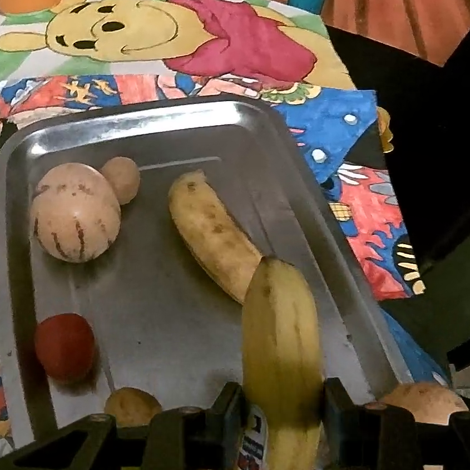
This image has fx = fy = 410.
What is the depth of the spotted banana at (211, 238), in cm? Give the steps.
Real size ~ 2.8 cm
Edges: (191, 254), (235, 222)
Apparent size = sqrt((235 - 191)**2 + (254 - 222)**2) = 54 px
Distance = focal length * real size / apparent size = 410 * 2.8 / 54 = 21.3 cm
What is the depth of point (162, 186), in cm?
24.3
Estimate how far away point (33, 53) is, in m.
0.273
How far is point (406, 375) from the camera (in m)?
0.219
